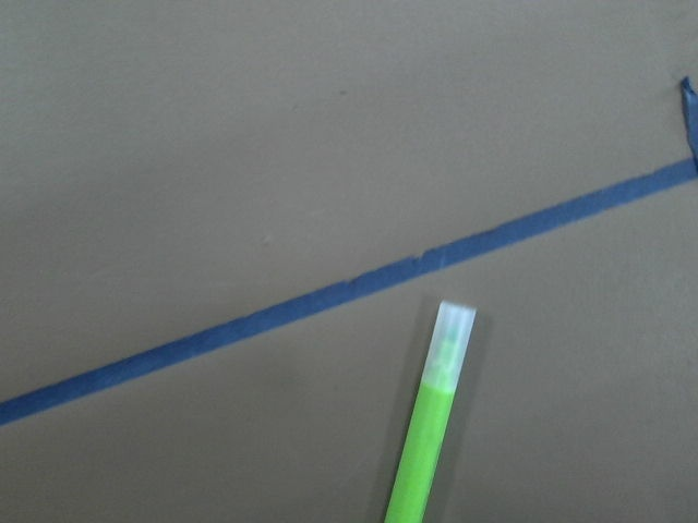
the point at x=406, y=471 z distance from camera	23 centimetres
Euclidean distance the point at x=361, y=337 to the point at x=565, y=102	14 centimetres
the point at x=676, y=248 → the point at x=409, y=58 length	15 centimetres
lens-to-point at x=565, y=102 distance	22 centimetres
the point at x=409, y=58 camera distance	22 centimetres
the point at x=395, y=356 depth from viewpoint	23 centimetres
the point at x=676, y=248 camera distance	23 centimetres
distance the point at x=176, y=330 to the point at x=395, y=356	10 centimetres
